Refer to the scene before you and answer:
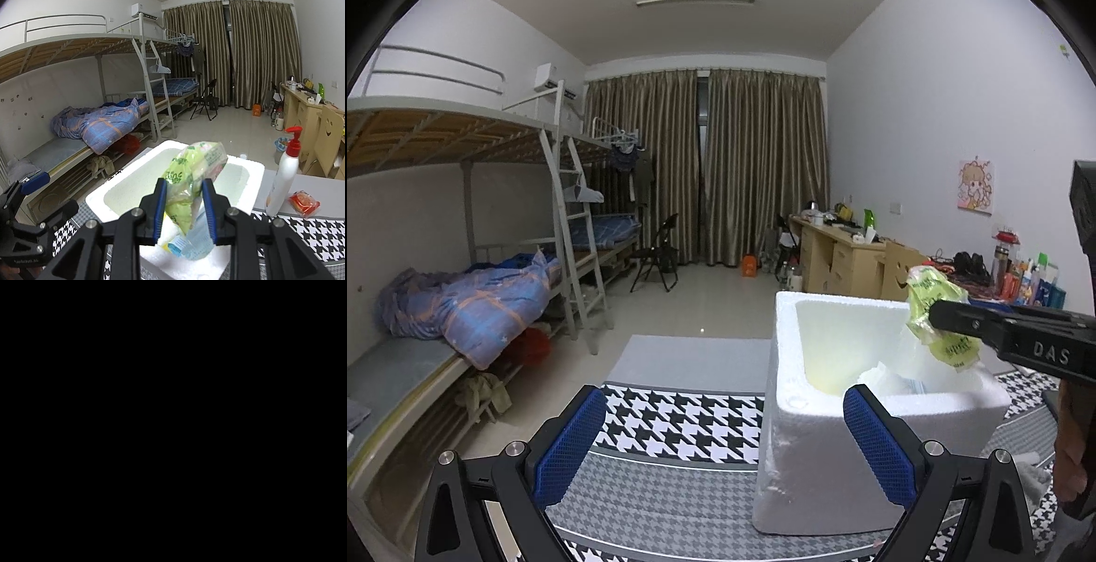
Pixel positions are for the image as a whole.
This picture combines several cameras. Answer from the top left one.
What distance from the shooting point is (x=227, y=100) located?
11.611 ft

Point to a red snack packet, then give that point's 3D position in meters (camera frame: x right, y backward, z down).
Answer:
[304, 203], at (0.299, -0.235, 0.146)

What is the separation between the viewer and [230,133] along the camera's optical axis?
229.7cm

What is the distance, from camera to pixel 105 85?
7.894ft

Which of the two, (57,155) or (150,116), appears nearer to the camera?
(57,155)

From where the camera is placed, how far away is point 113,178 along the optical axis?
0.651ft

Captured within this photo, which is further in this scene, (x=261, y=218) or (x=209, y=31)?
(x=209, y=31)

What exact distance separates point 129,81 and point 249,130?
7.975 ft

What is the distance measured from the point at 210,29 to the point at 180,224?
3.957 meters

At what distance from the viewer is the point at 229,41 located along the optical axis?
295.9cm

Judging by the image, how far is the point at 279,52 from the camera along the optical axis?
7.901ft

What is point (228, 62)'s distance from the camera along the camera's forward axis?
3107mm

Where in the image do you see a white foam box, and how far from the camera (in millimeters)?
(123,185), 199 millimeters

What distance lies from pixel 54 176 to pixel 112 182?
1216 mm

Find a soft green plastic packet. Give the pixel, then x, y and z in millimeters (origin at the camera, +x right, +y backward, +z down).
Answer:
(191, 173), at (15, -118, 26)

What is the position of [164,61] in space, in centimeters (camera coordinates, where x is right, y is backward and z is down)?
(-22.8, -371.1, -204.8)

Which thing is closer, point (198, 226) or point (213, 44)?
point (198, 226)

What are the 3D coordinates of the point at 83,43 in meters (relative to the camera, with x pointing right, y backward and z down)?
(-0.973, -1.222, -1.034)

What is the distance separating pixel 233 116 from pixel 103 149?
8.351 ft

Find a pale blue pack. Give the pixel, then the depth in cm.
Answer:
[196, 243], 11.9 cm

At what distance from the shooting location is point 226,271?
6.98 inches
